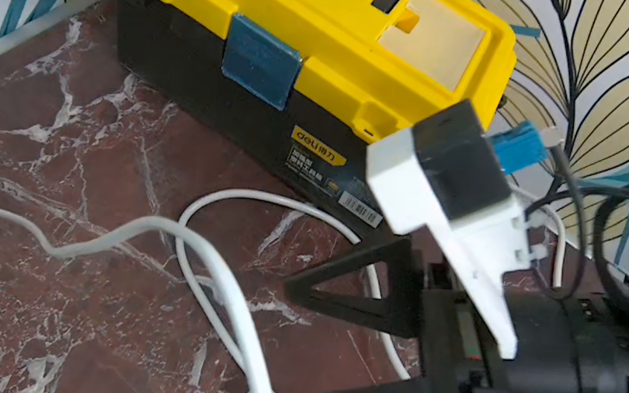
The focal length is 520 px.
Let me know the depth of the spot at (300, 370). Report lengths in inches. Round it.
17
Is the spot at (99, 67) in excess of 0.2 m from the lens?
Yes
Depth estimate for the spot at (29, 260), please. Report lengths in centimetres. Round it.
41
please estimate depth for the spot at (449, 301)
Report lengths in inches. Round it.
9
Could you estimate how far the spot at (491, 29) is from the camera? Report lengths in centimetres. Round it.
46
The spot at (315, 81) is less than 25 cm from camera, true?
No
